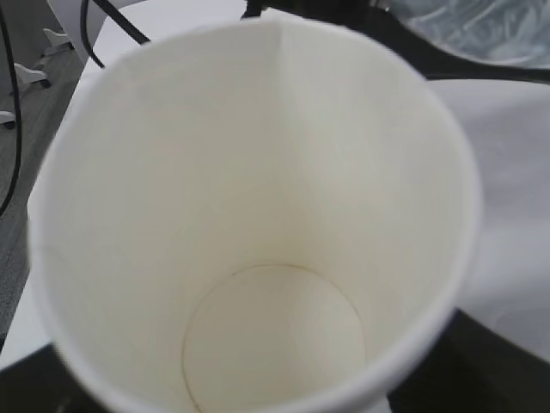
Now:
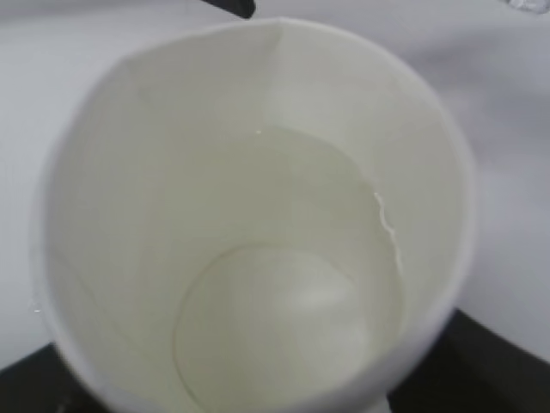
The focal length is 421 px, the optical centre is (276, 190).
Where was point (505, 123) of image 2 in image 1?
out of view
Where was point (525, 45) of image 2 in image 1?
out of view
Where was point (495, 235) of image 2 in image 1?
out of view
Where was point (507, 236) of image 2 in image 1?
out of view
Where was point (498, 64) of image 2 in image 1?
out of view
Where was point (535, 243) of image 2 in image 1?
out of view
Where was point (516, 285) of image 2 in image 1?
out of view
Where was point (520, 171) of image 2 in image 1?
out of view
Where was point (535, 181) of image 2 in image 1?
out of view
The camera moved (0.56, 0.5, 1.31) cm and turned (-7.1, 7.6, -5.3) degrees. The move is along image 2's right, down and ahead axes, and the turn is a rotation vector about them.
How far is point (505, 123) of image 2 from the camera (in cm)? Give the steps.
Same point in image 1: out of view, so can't triangulate
Estimated depth ≈ 23.6 cm
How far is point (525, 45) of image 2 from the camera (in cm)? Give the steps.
Same point in image 1: out of view, so can't triangulate
Estimated depth ≈ 27.9 cm
